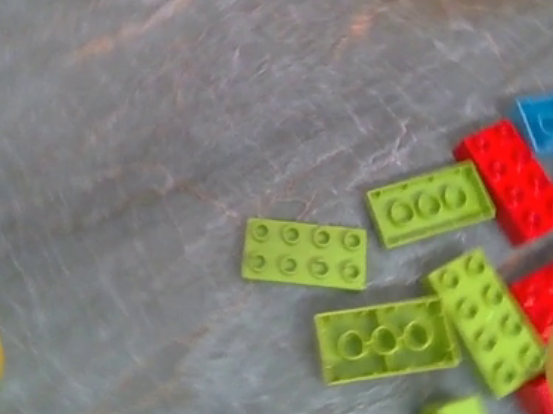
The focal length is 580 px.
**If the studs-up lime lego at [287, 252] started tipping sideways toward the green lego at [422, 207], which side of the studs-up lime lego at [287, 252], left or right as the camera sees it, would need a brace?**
right

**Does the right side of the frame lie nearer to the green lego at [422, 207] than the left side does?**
yes

